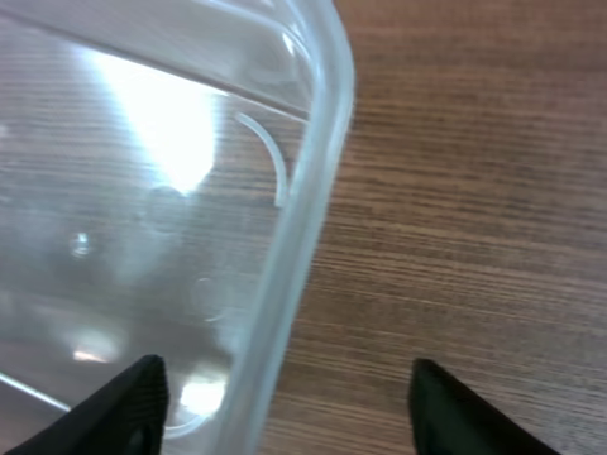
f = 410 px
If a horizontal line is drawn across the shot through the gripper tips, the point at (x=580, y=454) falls below it.
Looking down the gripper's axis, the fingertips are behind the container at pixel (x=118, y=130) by 98 mm.
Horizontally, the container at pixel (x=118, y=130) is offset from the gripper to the left.
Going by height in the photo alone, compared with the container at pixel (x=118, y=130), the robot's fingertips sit lower.
